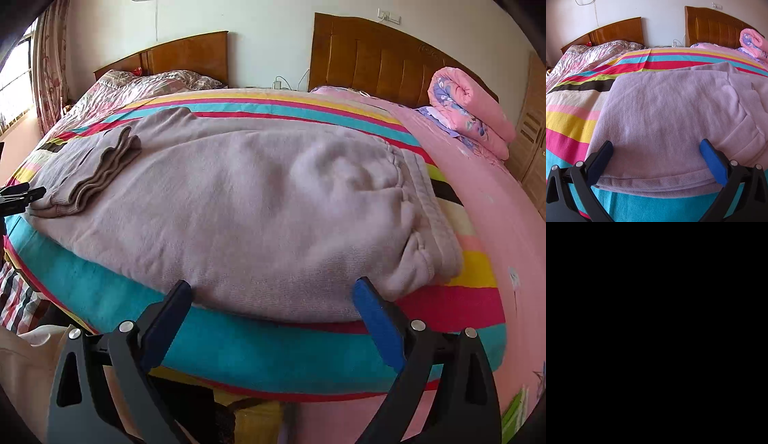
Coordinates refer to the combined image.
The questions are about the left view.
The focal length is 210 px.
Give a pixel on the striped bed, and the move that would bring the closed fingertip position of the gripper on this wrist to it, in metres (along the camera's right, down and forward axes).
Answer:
(239,345), offset (-0.021, 0.032, -0.023)

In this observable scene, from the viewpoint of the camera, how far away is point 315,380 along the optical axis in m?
0.094

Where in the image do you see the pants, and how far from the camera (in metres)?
[239,205], 0.153 metres

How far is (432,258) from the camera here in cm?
10.3

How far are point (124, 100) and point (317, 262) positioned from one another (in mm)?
1719

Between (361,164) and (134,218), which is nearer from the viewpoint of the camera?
(134,218)

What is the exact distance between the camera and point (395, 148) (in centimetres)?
21.0

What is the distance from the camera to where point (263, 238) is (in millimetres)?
134

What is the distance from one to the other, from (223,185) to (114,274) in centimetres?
11.9

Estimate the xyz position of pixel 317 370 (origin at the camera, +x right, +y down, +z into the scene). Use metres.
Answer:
(0.024, 0.082, 0.097)

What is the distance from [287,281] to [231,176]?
105 mm

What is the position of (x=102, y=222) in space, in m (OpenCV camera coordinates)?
(-0.156, -0.004, 0.143)

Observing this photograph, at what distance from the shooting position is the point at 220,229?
138mm

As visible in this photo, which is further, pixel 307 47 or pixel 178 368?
pixel 307 47

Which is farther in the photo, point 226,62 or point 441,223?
point 226,62

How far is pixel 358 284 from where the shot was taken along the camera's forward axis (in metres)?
0.101

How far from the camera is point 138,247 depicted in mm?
128

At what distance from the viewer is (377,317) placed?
7.9 centimetres

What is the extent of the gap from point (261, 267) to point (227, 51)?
5.683 ft
